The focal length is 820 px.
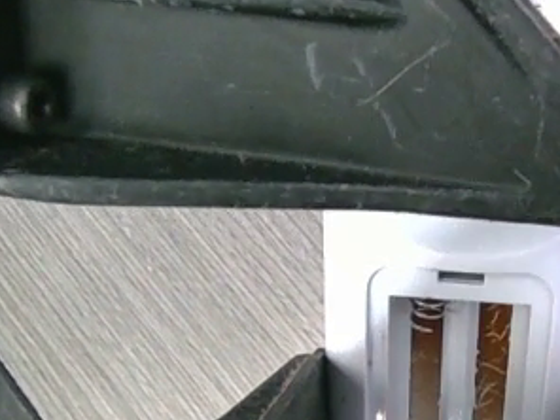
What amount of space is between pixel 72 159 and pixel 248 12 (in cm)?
2.7

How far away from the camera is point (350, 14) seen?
0.318 feet

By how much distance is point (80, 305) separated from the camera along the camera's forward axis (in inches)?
13.40

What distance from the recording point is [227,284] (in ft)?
1.00

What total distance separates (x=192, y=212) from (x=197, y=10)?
216mm

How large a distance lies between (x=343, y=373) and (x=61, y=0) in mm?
68

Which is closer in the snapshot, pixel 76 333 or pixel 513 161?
pixel 513 161

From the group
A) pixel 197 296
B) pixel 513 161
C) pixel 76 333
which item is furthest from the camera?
pixel 76 333

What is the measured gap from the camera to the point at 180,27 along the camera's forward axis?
0.10m

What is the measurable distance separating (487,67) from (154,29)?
0.128ft

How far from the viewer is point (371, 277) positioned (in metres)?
0.13

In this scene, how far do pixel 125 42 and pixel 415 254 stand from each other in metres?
0.05

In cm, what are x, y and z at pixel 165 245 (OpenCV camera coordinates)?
(-4.0, 1.4, 32.0)

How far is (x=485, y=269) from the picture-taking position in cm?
12.0

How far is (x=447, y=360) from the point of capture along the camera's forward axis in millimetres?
130

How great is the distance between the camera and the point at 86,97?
108 millimetres

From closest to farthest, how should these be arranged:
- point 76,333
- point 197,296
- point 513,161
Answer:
point 513,161 → point 197,296 → point 76,333

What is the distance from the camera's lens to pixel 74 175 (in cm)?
10.1

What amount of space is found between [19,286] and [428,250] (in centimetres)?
26.6

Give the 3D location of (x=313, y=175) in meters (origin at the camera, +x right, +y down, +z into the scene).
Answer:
(0.004, -0.004, 0.102)

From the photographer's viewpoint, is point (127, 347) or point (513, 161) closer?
point (513, 161)

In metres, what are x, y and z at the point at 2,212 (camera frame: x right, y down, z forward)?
(-0.107, 0.003, 0.363)
